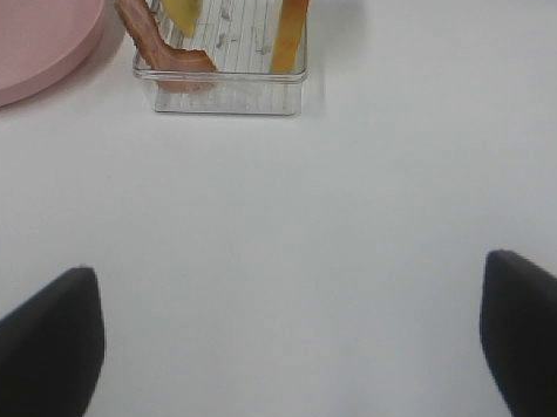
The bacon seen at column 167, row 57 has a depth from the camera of 18 inches.
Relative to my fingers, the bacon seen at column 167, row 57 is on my left.
